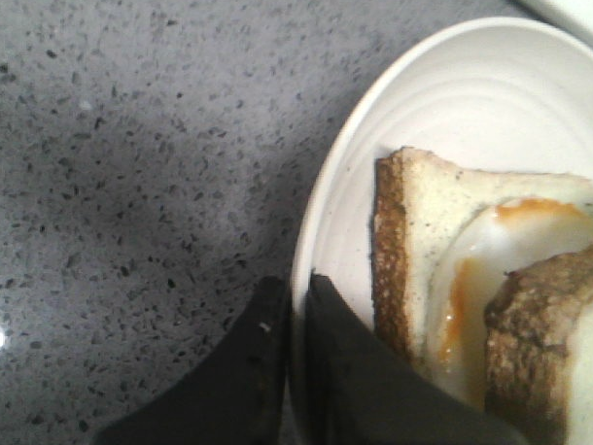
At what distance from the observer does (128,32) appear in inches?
5.22

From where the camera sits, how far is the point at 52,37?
12.4 centimetres

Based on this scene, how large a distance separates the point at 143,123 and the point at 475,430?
111 mm

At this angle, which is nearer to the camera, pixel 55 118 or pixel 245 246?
pixel 55 118

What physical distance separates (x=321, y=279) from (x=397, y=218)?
4.4 cm

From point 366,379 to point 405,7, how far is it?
5.89 inches

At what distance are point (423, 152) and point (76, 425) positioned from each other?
5.00 inches

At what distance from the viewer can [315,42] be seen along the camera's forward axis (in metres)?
0.16

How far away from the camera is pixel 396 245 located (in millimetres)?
150

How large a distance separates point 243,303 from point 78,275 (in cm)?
4.6

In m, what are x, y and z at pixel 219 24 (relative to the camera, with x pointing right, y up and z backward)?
(-0.024, 0.061, -0.144)

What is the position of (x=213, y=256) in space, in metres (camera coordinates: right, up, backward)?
(-0.024, -0.010, -0.140)

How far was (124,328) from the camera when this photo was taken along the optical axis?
0.13 m

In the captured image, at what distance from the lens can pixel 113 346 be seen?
12.7cm

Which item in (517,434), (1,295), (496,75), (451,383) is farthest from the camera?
(496,75)

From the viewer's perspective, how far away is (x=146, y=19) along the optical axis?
0.14m

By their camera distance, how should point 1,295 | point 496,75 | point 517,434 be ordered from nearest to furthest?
point 517,434, point 1,295, point 496,75

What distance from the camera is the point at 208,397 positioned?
69mm

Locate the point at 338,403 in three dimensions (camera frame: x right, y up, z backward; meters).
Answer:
(0.006, -0.027, -0.073)

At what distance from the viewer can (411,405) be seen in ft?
0.22

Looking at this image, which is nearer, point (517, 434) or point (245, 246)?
point (517, 434)

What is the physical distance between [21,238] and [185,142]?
49mm

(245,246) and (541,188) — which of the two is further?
(541,188)
